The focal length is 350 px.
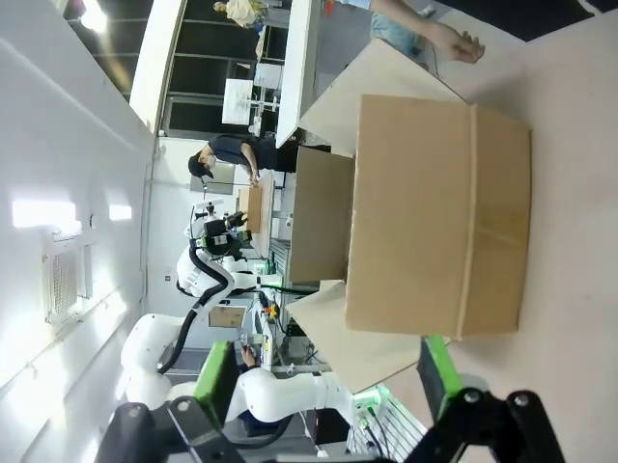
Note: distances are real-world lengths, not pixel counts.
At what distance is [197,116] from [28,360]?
182.62 inches

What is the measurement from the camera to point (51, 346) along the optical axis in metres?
2.09

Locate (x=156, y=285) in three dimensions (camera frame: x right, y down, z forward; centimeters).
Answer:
(-246.6, 72.8, 522.0)

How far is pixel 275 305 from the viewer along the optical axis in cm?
240.3

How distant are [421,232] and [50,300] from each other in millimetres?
2866

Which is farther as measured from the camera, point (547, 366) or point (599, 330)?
point (547, 366)

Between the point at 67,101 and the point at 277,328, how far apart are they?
2506mm

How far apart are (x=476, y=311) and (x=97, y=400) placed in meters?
3.88

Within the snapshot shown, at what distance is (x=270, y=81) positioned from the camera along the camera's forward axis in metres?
4.27

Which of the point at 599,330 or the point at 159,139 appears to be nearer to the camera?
the point at 599,330

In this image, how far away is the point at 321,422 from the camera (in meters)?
2.06

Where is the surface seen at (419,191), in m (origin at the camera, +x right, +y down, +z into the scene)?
(0.108, -0.049, 0.329)

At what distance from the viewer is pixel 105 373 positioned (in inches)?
128.67

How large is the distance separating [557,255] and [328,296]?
15.06 inches

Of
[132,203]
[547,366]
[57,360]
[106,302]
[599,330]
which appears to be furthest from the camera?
[132,203]

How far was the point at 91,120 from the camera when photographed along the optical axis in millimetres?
2758

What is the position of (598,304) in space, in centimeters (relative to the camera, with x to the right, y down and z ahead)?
(28.4, 6.3, 25.5)

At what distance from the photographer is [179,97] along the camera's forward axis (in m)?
5.22

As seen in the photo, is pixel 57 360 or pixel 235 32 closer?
pixel 57 360

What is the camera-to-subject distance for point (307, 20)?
1.60 metres

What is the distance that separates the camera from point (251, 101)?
4.34m

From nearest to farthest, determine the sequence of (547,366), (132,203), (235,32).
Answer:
1. (547,366)
2. (132,203)
3. (235,32)

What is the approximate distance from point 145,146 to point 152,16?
8.045 feet
